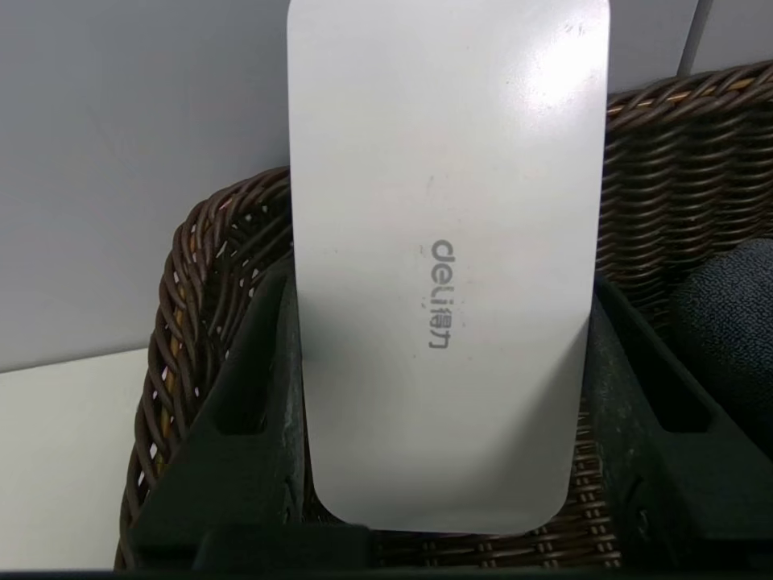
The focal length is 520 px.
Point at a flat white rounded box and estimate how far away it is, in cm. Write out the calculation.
Pixel: (444, 161)
Edge pixels: (295, 267), (593, 267)
Size in pixels = 593 − 295 = 298 px
Physical size ≈ 5.7 cm
Depth = focal length × physical size / size in pixels = 520 × 5.7 / 298 = 9.9 cm
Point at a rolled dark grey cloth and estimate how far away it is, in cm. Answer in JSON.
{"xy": [766, 321], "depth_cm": 17.1}
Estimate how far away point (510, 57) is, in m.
0.09
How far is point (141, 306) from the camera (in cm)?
26.3
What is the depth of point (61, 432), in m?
0.27
